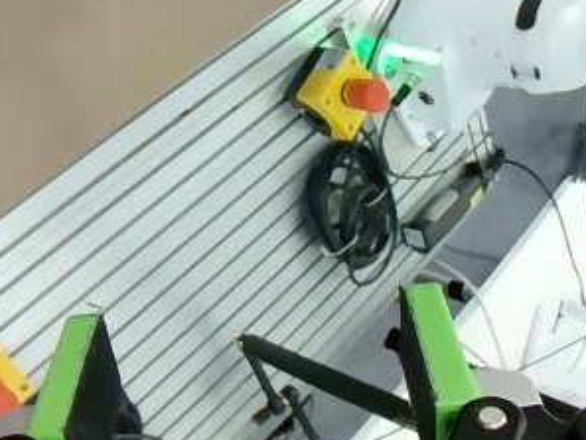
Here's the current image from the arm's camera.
Of the surface at (298, 221) and the surface at (89, 56), which one is farther from the camera?
A) the surface at (89, 56)
B) the surface at (298, 221)
Answer: B
Of the surface at (146, 231) and the surface at (581, 334), which one is farther from the camera?
A) the surface at (581, 334)
B) the surface at (146, 231)
Answer: A
Of the surface at (375, 223) and the surface at (510, 350), which one is farther from the camera?
A) the surface at (375, 223)
B) the surface at (510, 350)
Answer: B
The surface at (148, 294) — depth?
A) 740 millimetres
B) 2510 millimetres
C) 4624 millimetres
D) 1363 millimetres
Answer: A
Measure the surface at (146, 231) to the surface at (581, 334), straight line.
A) 1467 millimetres
B) 875 millimetres
Answer: B
What's the straight distance from the surface at (148, 294) over to the surface at (510, 350)?
A) 668 millimetres
B) 1186 millimetres
C) 376 millimetres
Answer: A
